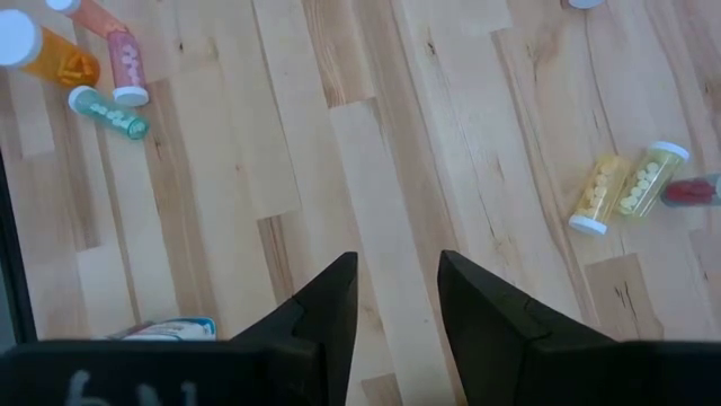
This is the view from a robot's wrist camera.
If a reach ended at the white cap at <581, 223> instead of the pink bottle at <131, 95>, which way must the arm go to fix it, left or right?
left
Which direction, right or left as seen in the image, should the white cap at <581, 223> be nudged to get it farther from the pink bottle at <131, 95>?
right
